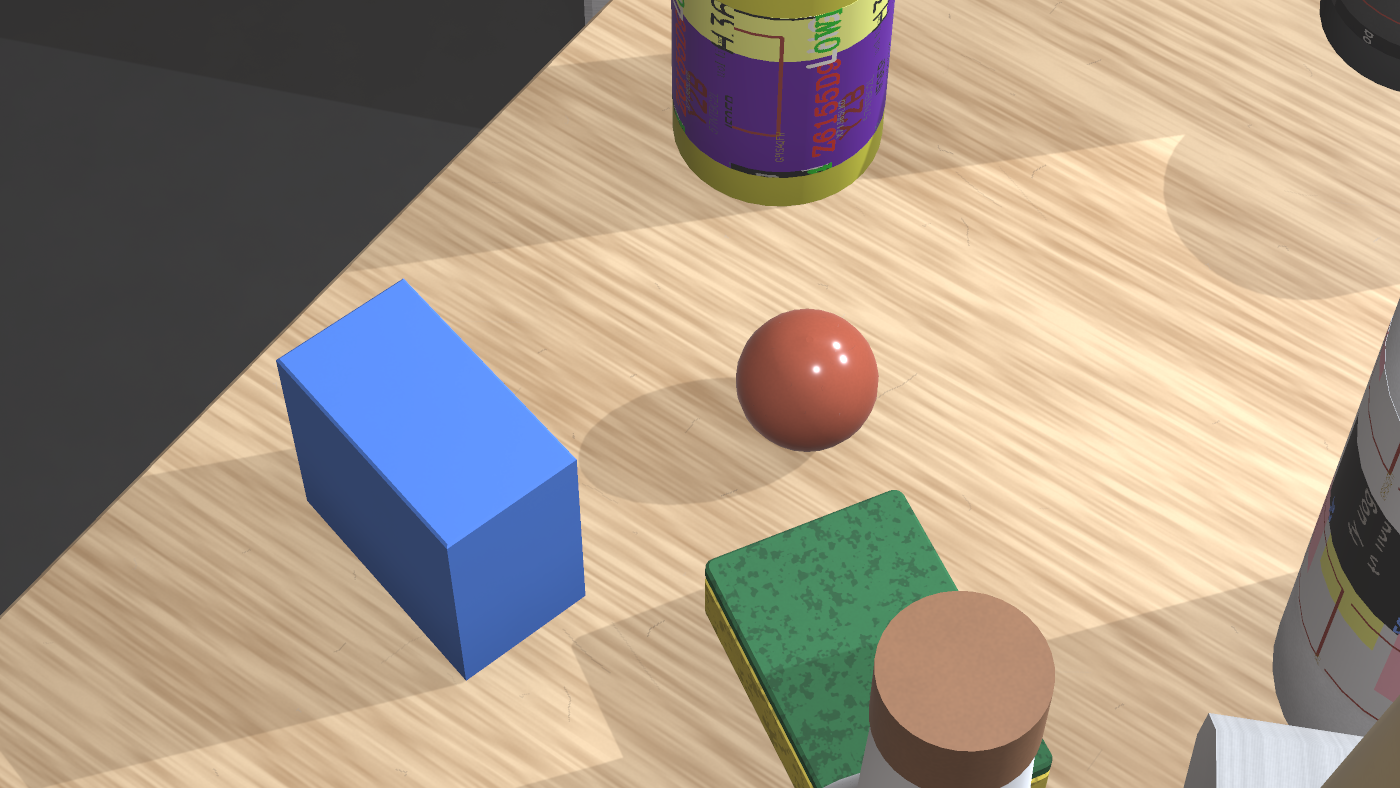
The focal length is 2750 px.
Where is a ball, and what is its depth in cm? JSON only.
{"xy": [807, 380], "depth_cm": 80.4}
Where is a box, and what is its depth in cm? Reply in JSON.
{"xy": [435, 477], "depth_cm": 74.1}
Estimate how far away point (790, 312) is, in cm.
82.0
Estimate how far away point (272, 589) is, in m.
0.809
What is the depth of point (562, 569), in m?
0.785
